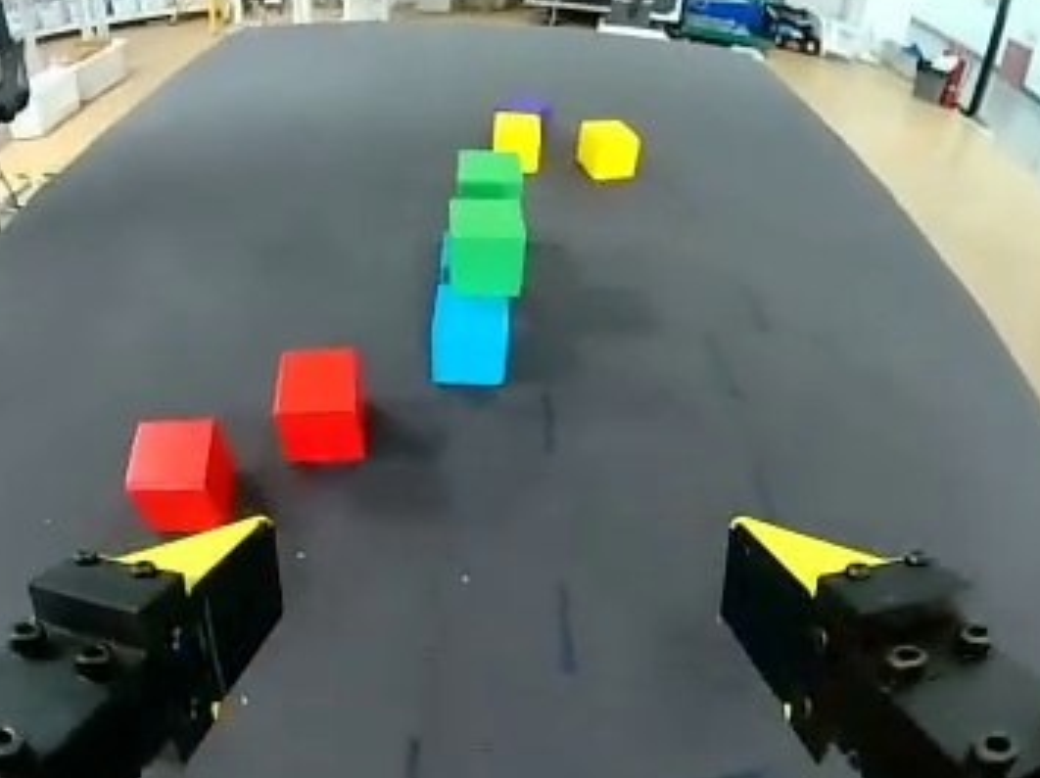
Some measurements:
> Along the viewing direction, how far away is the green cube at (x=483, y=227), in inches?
The depth is 9.6 in.
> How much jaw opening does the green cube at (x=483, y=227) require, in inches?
Something like 1.2 in.
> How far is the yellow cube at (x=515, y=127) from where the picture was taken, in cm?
The yellow cube at (x=515, y=127) sits about 40.1 cm away.
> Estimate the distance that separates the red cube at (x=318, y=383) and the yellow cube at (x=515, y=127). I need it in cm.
It comes to 24.8 cm.
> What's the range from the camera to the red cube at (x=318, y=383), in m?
It's 0.213 m away.
